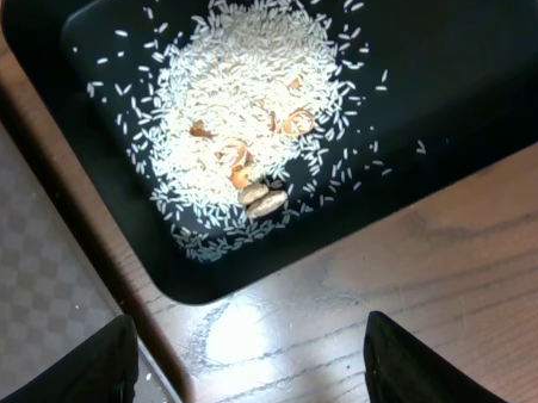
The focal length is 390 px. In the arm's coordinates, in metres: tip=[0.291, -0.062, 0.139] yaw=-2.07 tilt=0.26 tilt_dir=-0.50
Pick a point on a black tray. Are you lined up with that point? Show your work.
Black tray: pixel (494, 84)
Going straight down, the gripper lands at: (244, 221)
Offset right in the image ≈ 0.144 m
Offset up in the image ≈ 0.082 m
Image right, in the arm's axes = (cos(yaw), sin(yaw)) = (cos(-2.07), sin(-2.07)) = (-0.479, -0.878)
Image up, in the arm's axes = (-sin(yaw), cos(yaw)) = (0.878, -0.479)
Move = offset right × image right + offset up × image up = 0.144 × (-0.479, -0.878) + 0.082 × (0.878, -0.479) = (0.003, -0.166) m
Target = tip + move = (0.291, -0.062) + (0.003, -0.166) = (0.294, -0.228) m
Length of the move = √(0.003² + (-0.166)²) = 0.166 m
Lined up (within 0.02 m)? 0.166 ≥ 0.02, so no
